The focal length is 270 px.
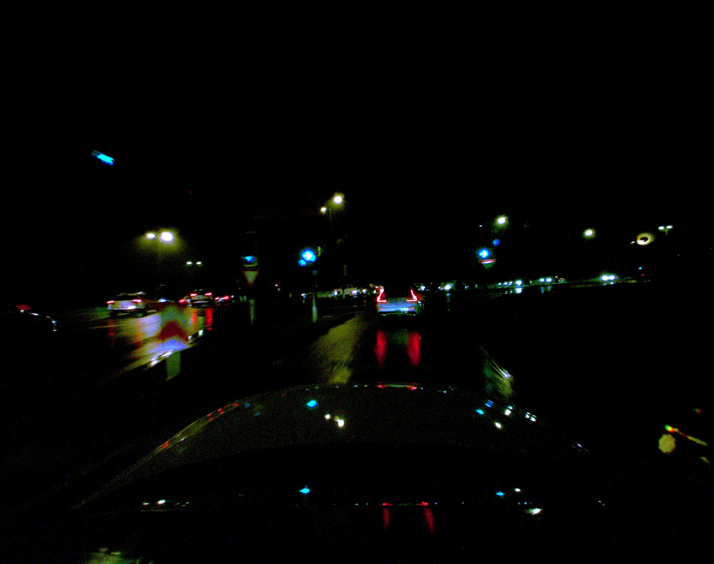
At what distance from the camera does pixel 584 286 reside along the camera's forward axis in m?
22.1

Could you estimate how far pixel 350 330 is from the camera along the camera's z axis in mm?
8723

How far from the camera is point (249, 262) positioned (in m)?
31.4

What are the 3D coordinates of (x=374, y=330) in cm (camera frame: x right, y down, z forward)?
(42, 161, 867)

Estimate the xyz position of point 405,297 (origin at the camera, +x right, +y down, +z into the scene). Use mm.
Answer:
(1649, 644, 10038)

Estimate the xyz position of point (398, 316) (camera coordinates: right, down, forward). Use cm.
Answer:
(136, 135, 1011)

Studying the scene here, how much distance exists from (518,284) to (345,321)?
43.9 m

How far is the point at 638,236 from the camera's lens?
824 inches

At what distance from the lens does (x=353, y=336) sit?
789 cm

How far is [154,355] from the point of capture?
20.5 ft

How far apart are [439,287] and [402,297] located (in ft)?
92.6

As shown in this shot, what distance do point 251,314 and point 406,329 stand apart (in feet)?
32.3

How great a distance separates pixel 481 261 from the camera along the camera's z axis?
1218 cm

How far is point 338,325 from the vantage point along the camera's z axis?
9.84 metres

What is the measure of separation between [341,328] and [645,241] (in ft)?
83.8

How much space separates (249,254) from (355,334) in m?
27.0

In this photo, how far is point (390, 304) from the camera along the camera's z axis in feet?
33.4
